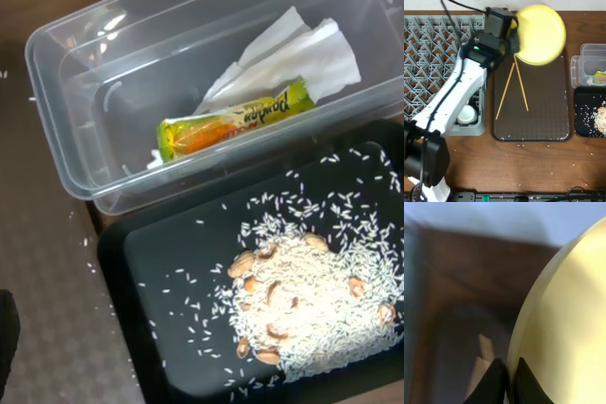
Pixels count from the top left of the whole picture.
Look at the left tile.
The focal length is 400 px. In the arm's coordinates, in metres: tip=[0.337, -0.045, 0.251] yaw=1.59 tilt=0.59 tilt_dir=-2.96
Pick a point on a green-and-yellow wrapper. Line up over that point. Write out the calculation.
Green-and-yellow wrapper: at (238, 117)
Going straight down, the gripper lands at: (241, 266)
Offset right in the picture ≈ -0.002 m
Offset up in the picture ≈ 0.123 m
Picture right, in the arm's axes = (cos(yaw), sin(yaw)) = (cos(1.59), sin(1.59)) = (-0.019, 1.000)
Picture up, in the arm's axes = (-sin(yaw), cos(yaw)) = (-1.000, -0.019)
Move = offset right * picture right + offset up * picture up = -0.002 * (-0.019, 1.000) + 0.123 * (-1.000, -0.019) = (-0.123, -0.004) m
Goal = tip + move = (0.337, -0.045) + (-0.123, -0.004) = (0.214, -0.049) m
Length of the move = sqrt((-0.123)^2 + (-0.004)^2) = 0.123 m
Already lined up (within 0.02 m)? 0.123 >= 0.02, so no
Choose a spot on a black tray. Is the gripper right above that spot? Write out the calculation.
Black tray: at (176, 282)
Going straight down, the gripper lands at: (241, 266)
Offset right in the picture ≈ -0.057 m
Offset up in the picture ≈ -0.015 m
Picture right, in the arm's axes = (cos(yaw), sin(yaw)) = (cos(1.59), sin(1.59)) = (-0.019, 1.000)
Picture up, in the arm's axes = (-sin(yaw), cos(yaw)) = (-1.000, -0.019)
Move = offset right * picture right + offset up * picture up = -0.057 * (-0.019, 1.000) + (-0.015) * (-1.000, -0.019) = (0.016, -0.057) m
Goal = tip + move = (0.337, -0.045) + (0.016, -0.057) = (0.353, -0.102) m
Length of the move = sqrt(0.016^2 + (-0.057)^2) = 0.059 m
Lined up (within 0.02 m)? 0.059 >= 0.02, so no
